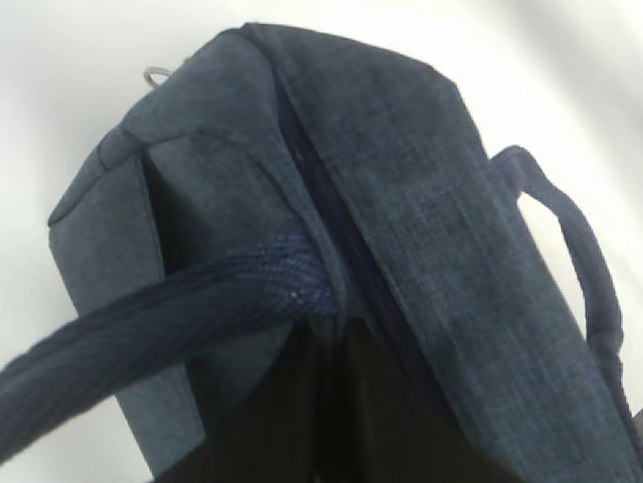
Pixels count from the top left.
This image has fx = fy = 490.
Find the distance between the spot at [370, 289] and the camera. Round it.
Around 13 cm
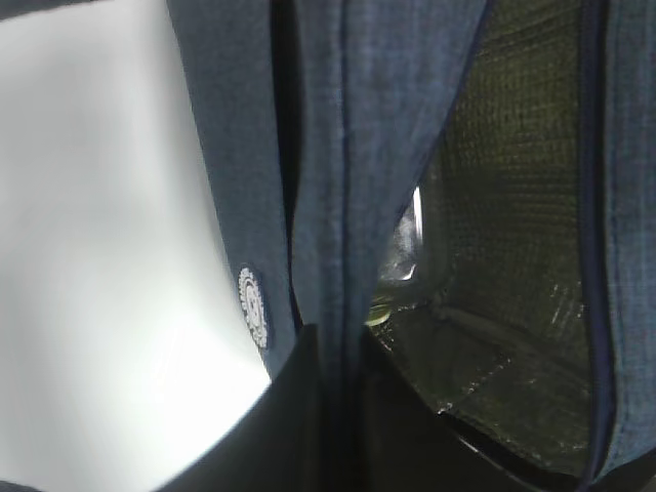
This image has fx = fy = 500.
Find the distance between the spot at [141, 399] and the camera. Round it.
Around 24 cm
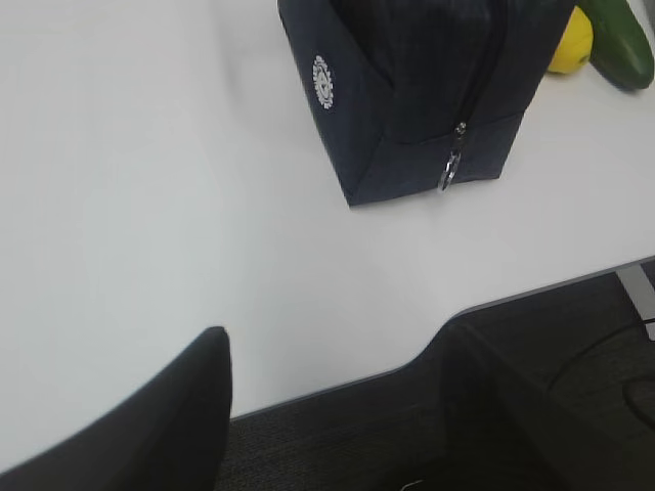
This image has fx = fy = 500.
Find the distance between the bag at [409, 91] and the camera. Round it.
Around 25 cm
